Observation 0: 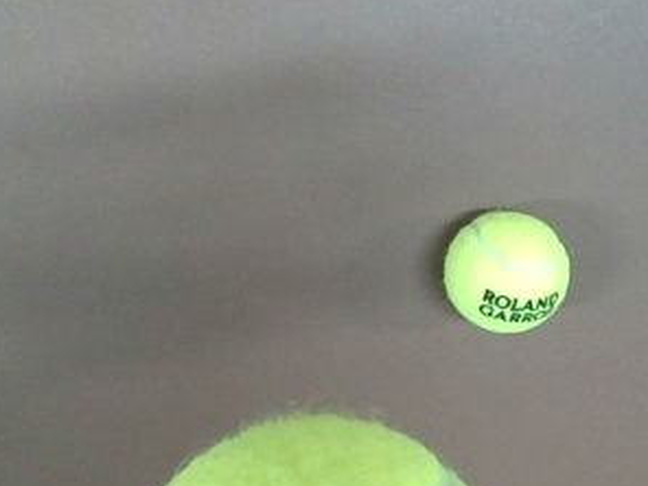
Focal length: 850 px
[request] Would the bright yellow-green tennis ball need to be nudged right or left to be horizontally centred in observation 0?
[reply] Left
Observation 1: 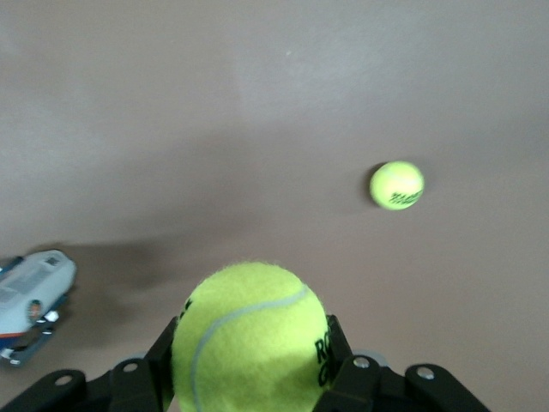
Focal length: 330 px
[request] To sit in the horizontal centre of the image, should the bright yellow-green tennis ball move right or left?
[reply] Left
